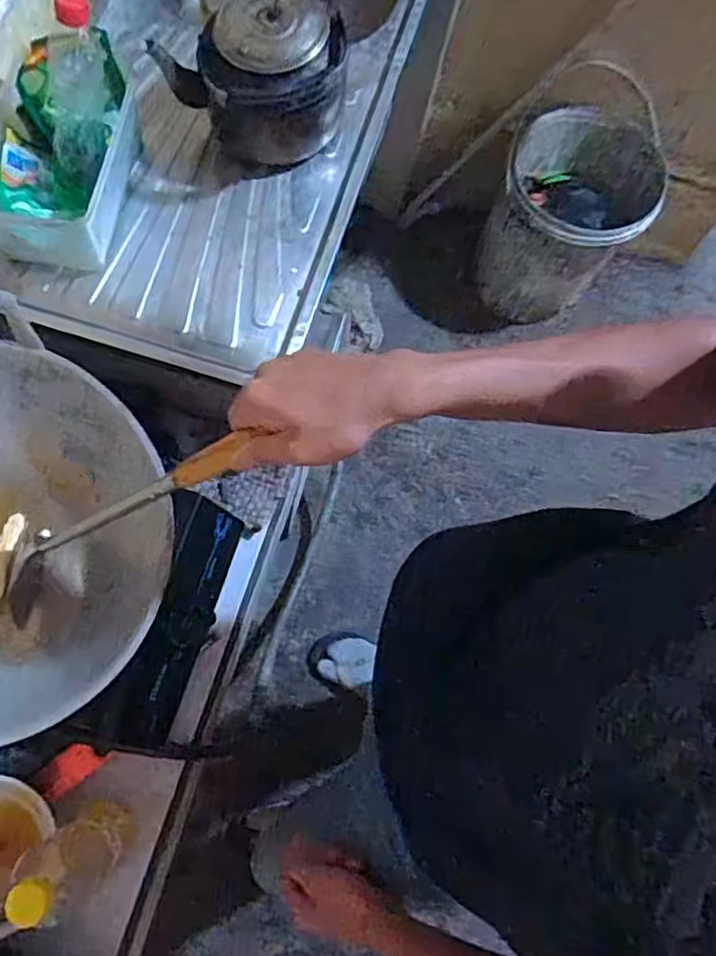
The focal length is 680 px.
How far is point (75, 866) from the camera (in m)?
0.628
